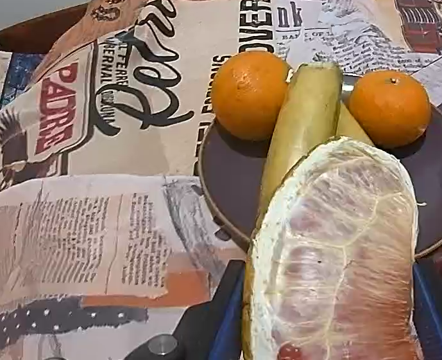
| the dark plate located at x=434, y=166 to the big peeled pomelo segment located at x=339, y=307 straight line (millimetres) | 205 |
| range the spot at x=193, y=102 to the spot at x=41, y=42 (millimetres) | 661 |
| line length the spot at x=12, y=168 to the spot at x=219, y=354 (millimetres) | 291 |
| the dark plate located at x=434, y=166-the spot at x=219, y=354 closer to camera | spot at x=219, y=354 |
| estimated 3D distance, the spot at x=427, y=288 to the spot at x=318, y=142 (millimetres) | 145 |
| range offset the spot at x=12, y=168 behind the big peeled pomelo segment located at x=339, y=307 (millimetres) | 210 |
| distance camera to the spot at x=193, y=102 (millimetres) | 355 |
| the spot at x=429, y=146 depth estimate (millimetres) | 270 |
